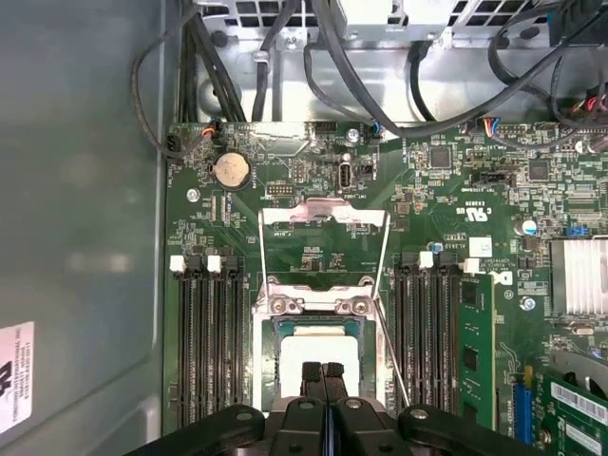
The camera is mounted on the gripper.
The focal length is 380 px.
Query: how about the spot at column 233, row 59, is it farther than 500 millimetres from the camera
Return a boolean.
Result: False
Query: Looking at this photo, what's the depth of the spot at column 307, row 412?
Result: About 107 millimetres.
Query: Is the spot at column 252, row 23 less than 150 millimetres from the camera? Return a boolean.
Result: False
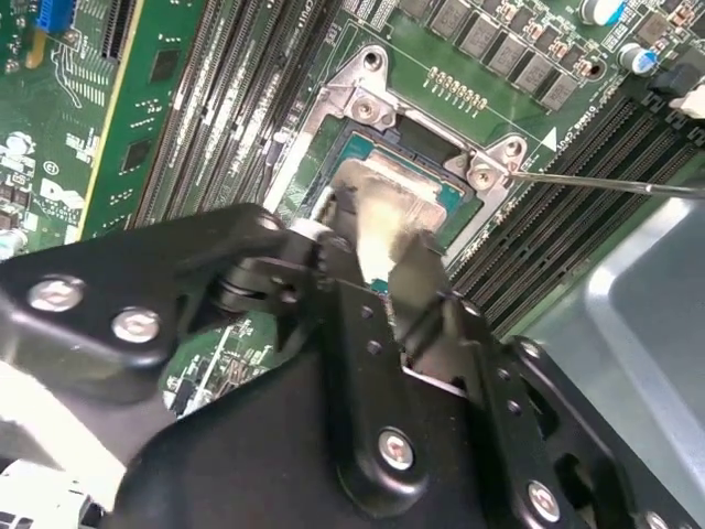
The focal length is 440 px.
Query: how about the spot at column 452, row 467, is it farther than 40 millimetres from the camera
Return a boolean.
Result: True
Query: Looking at this photo, what's the depth of the spot at column 399, row 411?
Result: About 69 millimetres.
Query: Is the spot at column 332, row 346 less than 35 millimetres from the camera? Return a boolean.
Result: False
